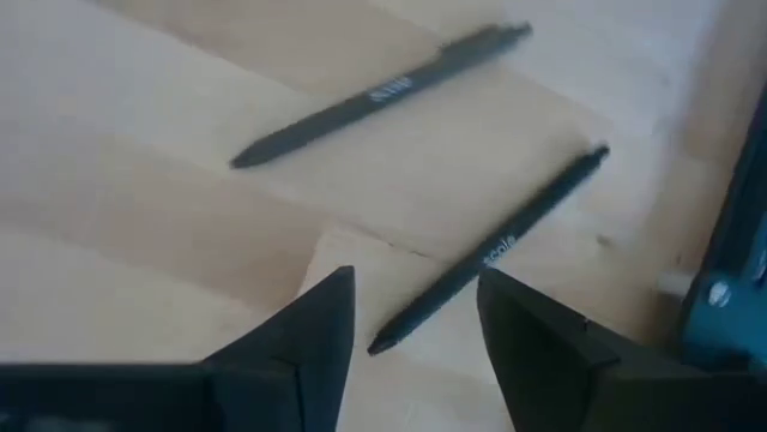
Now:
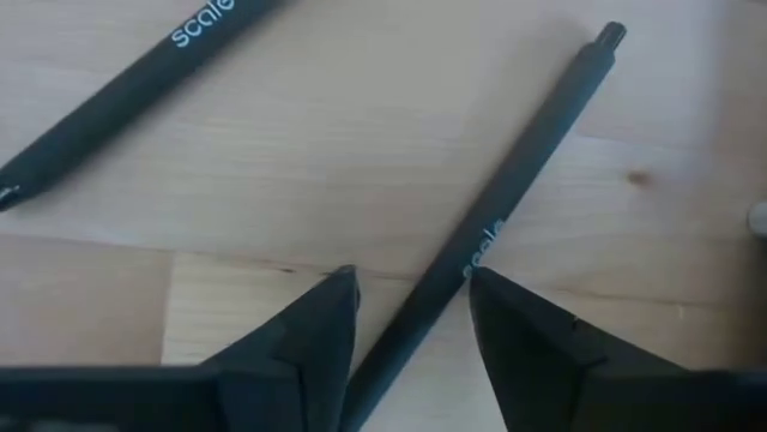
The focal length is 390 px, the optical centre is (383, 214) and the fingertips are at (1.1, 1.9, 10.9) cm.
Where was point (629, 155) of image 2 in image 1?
[598, 226]
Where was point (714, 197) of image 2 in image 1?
[642, 263]
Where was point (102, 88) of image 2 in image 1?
[318, 112]
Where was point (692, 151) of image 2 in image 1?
[635, 233]
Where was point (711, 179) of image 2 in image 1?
[642, 252]
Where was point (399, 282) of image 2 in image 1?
[438, 265]
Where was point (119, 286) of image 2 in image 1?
[291, 228]
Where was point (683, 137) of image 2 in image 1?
[632, 223]
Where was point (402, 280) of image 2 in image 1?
[440, 264]
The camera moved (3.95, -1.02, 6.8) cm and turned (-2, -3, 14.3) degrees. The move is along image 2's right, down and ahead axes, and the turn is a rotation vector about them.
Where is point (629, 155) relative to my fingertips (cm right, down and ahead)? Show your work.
Same point in image 1: (598, 226)
Lens distortion: small
Corrected for the turn = (598, 226) rotated by (2, 3, -14.3) degrees = (620, 155)
Shift in x = 620 - 629 = -9 px, too small to triangulate
Depth ≈ 10.6 cm
Right of the camera = (x - centre x) · depth / focal length = (629 - 383) · 10.6 / 390 = 6.7 cm
Down from the camera = (y - centre y) · depth / focal length = (155 - 214) · 10.6 / 390 = -1.6 cm
Offset = (right, down, depth) - fingertips = (6.7, -1.6, 10.6) - (1.1, 1.9, 10.9) = (5.6, -3.5, -0.3) cm
Is that point where the fingertips would close? no
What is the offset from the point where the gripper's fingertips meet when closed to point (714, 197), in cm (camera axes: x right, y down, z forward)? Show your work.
Same point in image 1: (642, 263)
Lens distortion: small
Corrected for the turn = (642, 263) rotated by (2, 3, -14.3) degrees = (675, 181)
Shift in x = 675 - 714 = -39 px
Pixels from centre = 675 - 383 = 292 px
Depth = (focal length · move right - pixels from centre · move ahead) / shift = (390 · 3.95 - 292 · 6.8) / (-39) = (1540.5 - 1985.6) / (-39) = -445.1 / (-39) = 11.4 cm
Right of the camera = (x - centre x) · depth / focal length = (714 - 383) · 11.4 / 390 = 9.7 cm
Down from the camera = (y - centre y) · depth / focal length = (197 - 214) · 11.4 / 390 = -0.5 cm
Offset = (right, down, depth) - fingertips = (9.7, -0.5, 11.4) - (1.1, 1.9, 10.9) = (8.6, -2.4, 0.5) cm
Is that point where the fingertips would close? no
